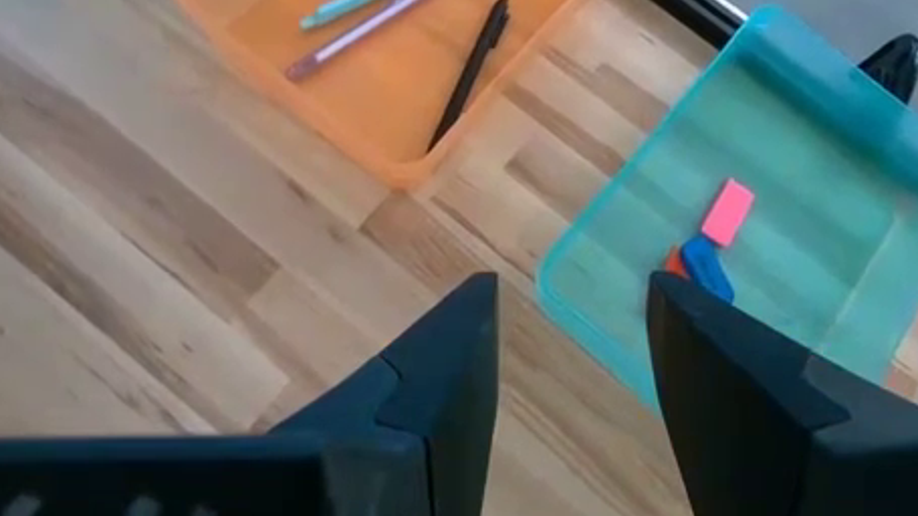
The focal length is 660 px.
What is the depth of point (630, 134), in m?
0.460
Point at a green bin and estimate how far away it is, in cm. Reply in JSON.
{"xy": [773, 234], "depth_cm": 45.2}
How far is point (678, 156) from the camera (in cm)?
46.0
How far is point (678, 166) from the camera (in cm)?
45.7
